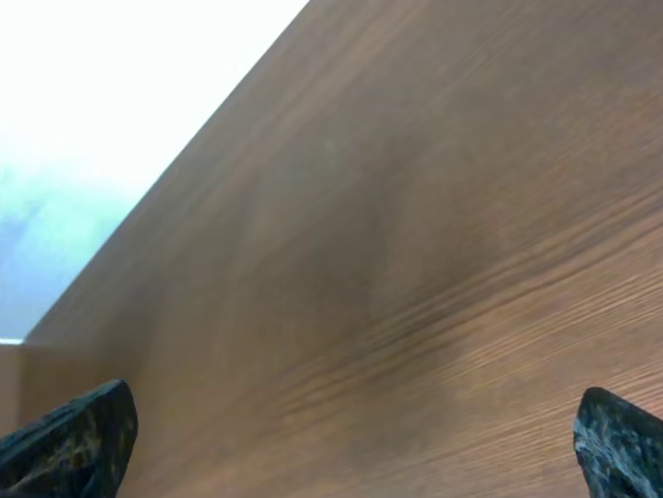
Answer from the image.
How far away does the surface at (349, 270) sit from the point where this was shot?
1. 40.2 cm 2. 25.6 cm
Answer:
1. 40.2 cm
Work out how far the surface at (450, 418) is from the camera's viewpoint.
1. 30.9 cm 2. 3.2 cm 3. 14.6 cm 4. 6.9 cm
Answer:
1. 30.9 cm
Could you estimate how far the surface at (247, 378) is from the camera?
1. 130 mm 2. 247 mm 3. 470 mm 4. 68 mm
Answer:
3. 470 mm
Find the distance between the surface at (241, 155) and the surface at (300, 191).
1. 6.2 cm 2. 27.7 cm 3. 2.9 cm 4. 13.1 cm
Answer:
4. 13.1 cm
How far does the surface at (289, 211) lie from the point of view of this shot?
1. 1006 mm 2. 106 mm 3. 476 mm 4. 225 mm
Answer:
3. 476 mm
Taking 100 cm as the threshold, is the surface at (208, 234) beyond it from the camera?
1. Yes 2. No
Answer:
2. No
